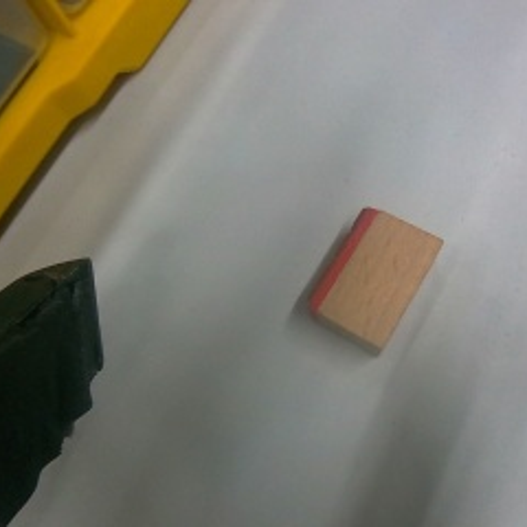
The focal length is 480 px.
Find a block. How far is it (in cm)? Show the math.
Location: (376, 277)
Opposite edges: (341, 330), (402, 223)
Apparent span = √((402 - 341)² + (330 - 223)²) = 123 px
True span ≈ 3.5 cm
Depth = focal length × true span / apparent span = 480 × 3.5 / 123 = 13.7 cm
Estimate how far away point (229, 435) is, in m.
0.14
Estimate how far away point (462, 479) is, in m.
0.13
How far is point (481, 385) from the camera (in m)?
0.13
